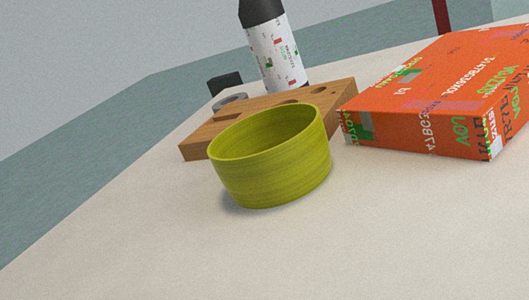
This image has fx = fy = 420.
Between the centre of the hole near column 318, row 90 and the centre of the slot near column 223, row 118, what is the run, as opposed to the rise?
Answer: 134 millimetres.
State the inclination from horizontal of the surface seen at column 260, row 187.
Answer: 85°.
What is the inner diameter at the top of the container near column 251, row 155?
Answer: 104 millimetres.
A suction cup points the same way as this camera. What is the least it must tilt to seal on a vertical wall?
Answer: 22°.
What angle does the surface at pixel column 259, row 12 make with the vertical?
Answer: 1°.
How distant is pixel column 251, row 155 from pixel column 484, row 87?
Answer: 192 millimetres.
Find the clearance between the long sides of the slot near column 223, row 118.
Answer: 23 millimetres.
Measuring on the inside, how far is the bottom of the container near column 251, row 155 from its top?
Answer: 48 millimetres.
